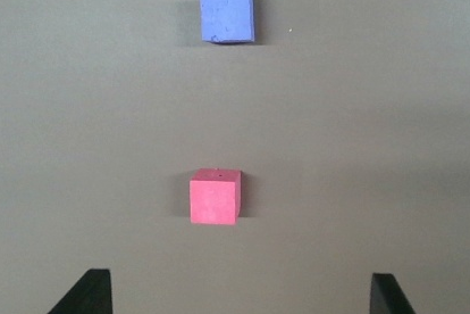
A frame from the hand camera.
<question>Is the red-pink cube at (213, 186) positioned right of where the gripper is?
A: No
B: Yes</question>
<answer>A</answer>
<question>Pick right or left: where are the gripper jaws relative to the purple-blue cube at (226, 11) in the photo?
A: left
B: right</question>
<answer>B</answer>
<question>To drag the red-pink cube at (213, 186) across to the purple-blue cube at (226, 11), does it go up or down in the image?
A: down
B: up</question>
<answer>B</answer>
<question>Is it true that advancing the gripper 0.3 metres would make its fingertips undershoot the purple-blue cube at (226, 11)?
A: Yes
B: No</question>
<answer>A</answer>
